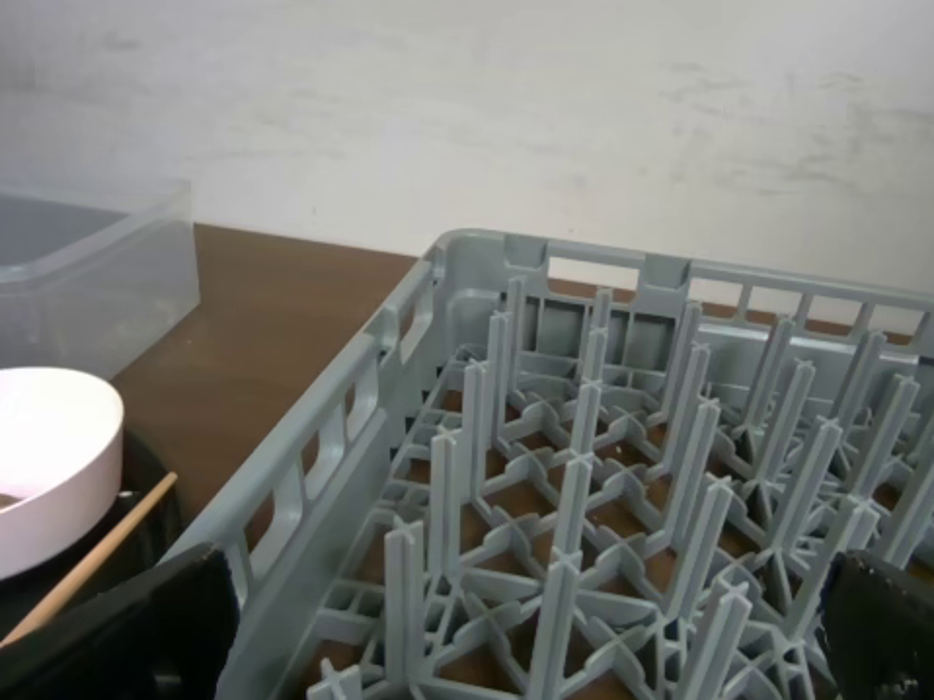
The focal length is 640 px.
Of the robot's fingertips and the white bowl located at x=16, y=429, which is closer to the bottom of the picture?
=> the robot's fingertips
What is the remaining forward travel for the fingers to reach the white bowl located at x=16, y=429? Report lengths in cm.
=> 20.2 centimeters
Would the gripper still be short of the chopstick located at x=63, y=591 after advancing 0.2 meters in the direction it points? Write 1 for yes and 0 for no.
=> 0
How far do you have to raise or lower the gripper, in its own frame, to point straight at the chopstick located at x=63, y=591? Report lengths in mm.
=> down by 121 millimeters
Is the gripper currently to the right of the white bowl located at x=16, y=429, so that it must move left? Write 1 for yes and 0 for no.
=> 1
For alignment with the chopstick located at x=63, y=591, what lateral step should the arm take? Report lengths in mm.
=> left by 187 millimeters
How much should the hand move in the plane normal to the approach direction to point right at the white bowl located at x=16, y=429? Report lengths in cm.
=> left by 26.5 centimeters, down by 10.0 centimeters
